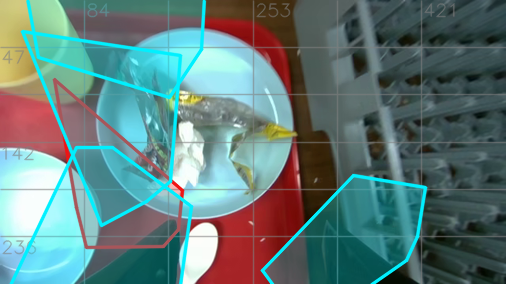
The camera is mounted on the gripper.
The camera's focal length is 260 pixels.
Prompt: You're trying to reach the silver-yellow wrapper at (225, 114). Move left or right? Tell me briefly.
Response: Left, judging by the image.

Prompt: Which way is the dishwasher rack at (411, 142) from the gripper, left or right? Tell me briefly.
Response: It's right for the dishwasher rack at (411, 142).

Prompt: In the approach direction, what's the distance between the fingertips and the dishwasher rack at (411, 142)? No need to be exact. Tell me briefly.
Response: Approximately 22 centimetres.

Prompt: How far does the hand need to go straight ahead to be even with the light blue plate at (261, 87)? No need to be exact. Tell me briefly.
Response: 20 centimetres forward.

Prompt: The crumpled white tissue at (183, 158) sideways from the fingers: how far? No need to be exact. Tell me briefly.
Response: Estimate: 6 centimetres to the left.

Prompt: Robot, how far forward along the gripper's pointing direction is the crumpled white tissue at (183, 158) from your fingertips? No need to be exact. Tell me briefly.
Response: Approx. 12 centimetres.

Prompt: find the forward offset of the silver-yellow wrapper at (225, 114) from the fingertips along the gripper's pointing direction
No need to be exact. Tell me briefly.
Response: About 14 centimetres.

